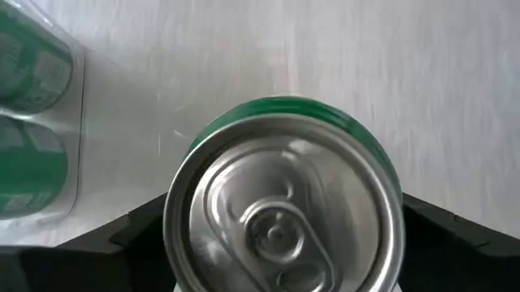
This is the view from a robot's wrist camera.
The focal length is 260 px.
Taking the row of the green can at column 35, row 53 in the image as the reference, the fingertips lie below it.
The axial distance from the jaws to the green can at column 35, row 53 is 7.8 cm.
